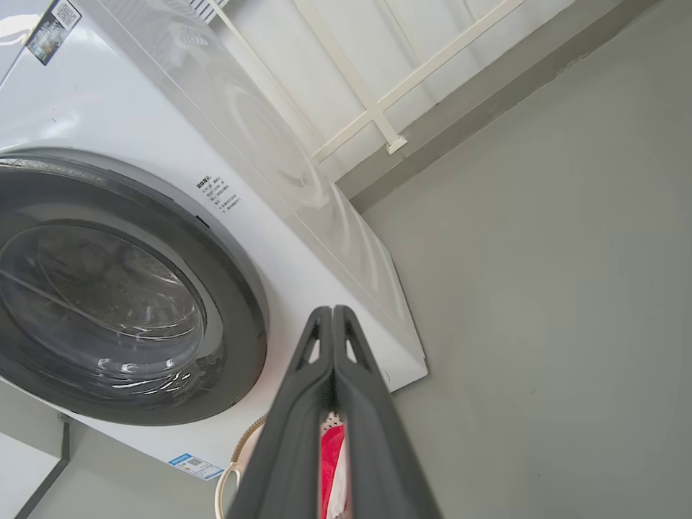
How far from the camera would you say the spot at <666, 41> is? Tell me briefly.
Depth: 0.806 m.
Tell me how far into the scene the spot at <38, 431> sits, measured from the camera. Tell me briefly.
Roughly 1.379 m.
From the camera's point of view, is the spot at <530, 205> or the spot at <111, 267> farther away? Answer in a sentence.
The spot at <530, 205> lies farther out.
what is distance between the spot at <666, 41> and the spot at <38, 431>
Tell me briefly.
2.451 m
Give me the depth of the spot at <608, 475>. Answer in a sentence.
The spot at <608, 475> sits about 0.387 m away.
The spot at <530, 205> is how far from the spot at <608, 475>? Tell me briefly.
Just about 0.504 m.
